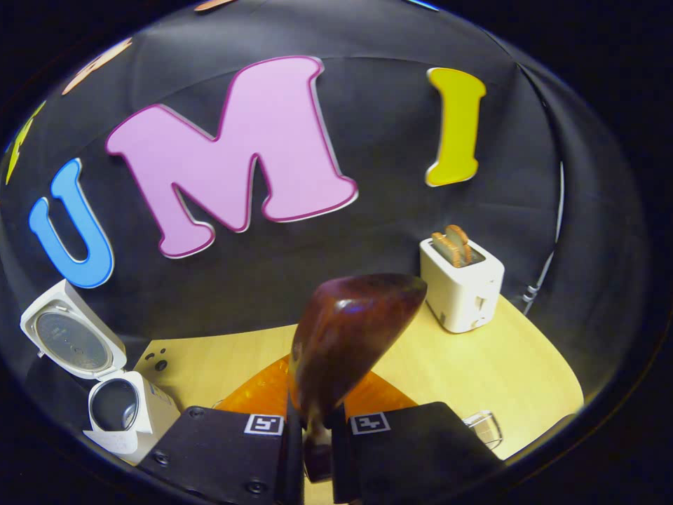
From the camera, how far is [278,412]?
0.07 meters

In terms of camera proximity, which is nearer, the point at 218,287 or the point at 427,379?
the point at 427,379

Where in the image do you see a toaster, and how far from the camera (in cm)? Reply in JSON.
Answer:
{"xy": [462, 284], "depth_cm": 36.8}

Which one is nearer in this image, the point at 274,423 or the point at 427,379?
the point at 274,423

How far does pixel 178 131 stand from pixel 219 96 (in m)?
0.08

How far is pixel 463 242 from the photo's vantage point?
43.3cm

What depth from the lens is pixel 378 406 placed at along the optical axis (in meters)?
0.07

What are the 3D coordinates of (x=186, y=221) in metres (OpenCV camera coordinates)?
(-0.240, -0.060, 0.305)

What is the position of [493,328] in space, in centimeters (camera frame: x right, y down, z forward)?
(37.0, 19.0, 40.1)

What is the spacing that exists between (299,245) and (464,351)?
0.42m

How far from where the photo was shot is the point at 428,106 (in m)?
0.29

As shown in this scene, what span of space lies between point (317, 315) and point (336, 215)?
341 mm

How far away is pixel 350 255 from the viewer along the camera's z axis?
463 millimetres

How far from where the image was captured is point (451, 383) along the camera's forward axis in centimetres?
31.8

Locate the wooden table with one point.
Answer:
(488, 365)

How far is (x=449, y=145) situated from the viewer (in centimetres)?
35.1

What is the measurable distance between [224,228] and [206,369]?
1.435ft

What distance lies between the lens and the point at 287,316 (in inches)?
21.54

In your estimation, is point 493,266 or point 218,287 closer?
point 493,266
